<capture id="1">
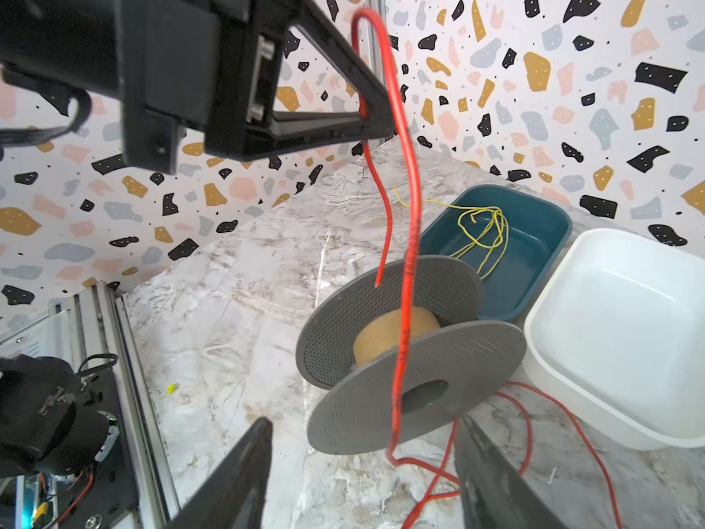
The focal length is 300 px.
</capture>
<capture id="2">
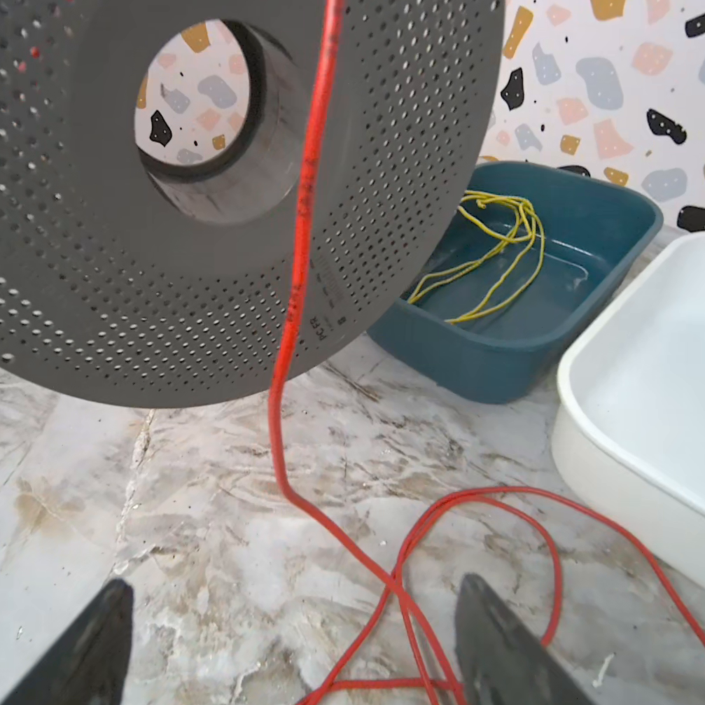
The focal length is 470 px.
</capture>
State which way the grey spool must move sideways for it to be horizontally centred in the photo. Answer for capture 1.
left

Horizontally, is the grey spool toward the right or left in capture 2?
left

